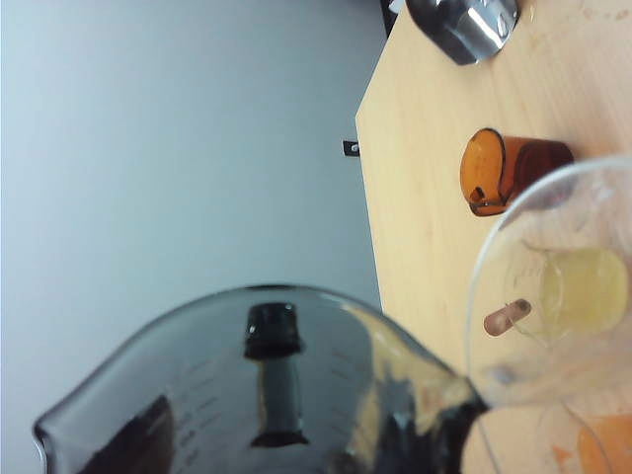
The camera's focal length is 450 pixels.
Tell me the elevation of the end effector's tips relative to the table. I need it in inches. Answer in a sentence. The tips are 9.4 inches up.
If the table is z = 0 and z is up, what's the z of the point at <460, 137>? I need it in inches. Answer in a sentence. It's 0.0 inches up.
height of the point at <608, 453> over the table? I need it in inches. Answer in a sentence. It's 1.7 inches up.
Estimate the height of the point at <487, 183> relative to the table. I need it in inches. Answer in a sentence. It's 2.2 inches up.
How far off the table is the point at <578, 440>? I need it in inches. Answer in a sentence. Its height is 1.6 inches.
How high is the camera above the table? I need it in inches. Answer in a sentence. The camera is at 10.0 inches.
